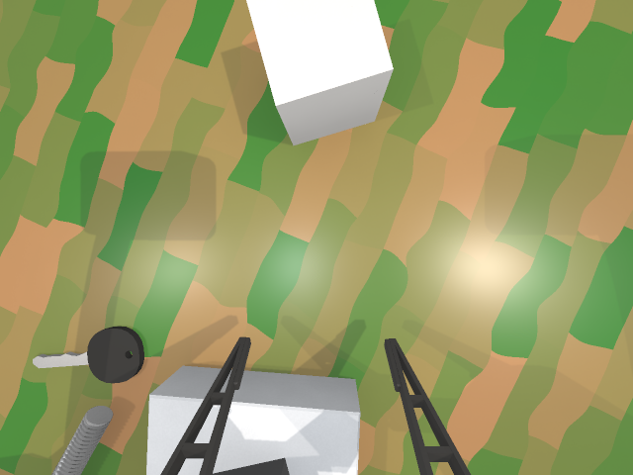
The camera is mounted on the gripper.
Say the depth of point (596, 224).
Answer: 126 millimetres
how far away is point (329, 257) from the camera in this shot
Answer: 134 millimetres
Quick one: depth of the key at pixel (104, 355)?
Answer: 138 millimetres
